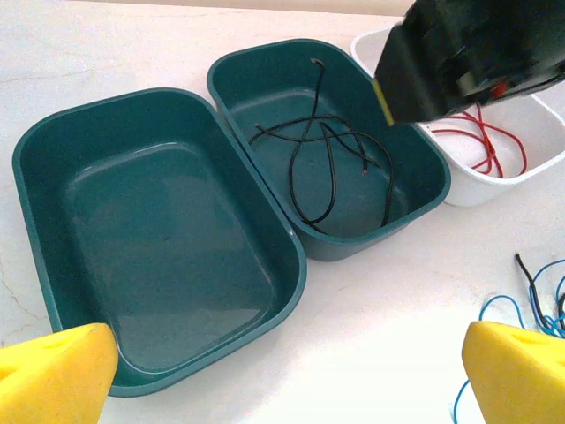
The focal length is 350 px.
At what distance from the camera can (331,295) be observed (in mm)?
303

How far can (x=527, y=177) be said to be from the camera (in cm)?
31.6

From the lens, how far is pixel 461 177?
1.058 feet

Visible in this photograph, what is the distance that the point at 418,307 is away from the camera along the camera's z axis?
1.004 feet

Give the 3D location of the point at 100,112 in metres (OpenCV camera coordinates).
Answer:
(-0.163, -0.088, 0.307)

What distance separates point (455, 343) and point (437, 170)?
0.499 feet

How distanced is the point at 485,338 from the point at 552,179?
1.409 feet

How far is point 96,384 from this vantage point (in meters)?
0.086

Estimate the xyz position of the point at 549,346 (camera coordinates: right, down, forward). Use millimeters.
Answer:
(57, 29, 74)

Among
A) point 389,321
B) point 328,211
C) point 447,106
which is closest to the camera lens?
point 447,106

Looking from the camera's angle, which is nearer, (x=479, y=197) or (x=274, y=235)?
(x=274, y=235)

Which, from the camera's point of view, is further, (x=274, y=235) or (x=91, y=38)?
(x=91, y=38)

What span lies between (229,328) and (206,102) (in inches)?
7.85

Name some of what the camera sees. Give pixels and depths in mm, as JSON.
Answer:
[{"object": "white tray", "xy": [543, 123], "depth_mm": 381}]

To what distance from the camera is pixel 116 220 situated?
31.3 centimetres

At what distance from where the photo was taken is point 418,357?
0.930ft

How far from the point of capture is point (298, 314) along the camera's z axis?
29.1cm

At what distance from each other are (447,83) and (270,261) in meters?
0.188
